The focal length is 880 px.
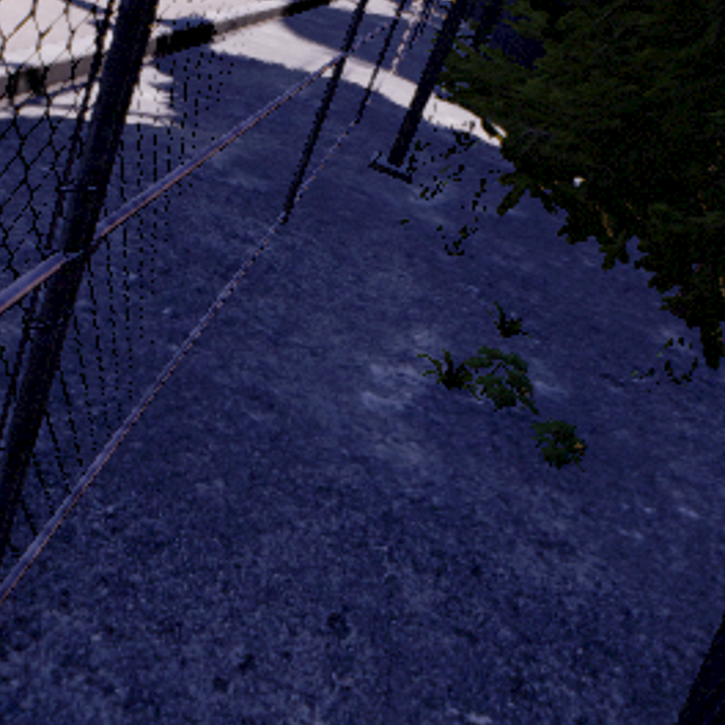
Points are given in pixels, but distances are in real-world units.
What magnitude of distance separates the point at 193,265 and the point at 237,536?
8.70 ft

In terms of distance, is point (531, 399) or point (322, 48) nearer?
point (531, 399)

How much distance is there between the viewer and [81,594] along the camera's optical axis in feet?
10.4

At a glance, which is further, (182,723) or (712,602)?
(712,602)

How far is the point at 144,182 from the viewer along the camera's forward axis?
6936 millimetres

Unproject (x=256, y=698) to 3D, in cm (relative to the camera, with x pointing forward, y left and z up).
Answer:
(314, 38, -114)

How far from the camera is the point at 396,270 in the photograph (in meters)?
7.38

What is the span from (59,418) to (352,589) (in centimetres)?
152

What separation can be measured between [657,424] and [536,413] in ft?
4.34

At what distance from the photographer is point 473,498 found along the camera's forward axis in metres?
4.81

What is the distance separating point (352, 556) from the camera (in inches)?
157

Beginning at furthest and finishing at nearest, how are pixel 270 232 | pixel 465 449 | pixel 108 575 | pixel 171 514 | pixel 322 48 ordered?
1. pixel 322 48
2. pixel 270 232
3. pixel 465 449
4. pixel 171 514
5. pixel 108 575

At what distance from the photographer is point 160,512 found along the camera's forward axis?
372 cm

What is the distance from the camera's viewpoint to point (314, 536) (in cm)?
400

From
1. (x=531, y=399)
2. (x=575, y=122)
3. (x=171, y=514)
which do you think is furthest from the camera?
(x=575, y=122)

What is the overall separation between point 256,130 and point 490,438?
6.30 metres

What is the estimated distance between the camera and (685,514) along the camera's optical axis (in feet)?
18.3

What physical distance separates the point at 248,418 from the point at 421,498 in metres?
0.97

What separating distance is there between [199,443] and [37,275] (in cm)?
240

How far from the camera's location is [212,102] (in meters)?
10.9

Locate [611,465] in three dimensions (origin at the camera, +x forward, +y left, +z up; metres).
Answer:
(5.77, -1.51, -0.61)

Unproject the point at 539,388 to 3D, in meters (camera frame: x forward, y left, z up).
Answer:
(6.39, -1.21, -0.15)

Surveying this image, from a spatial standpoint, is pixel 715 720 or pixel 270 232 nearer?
pixel 715 720
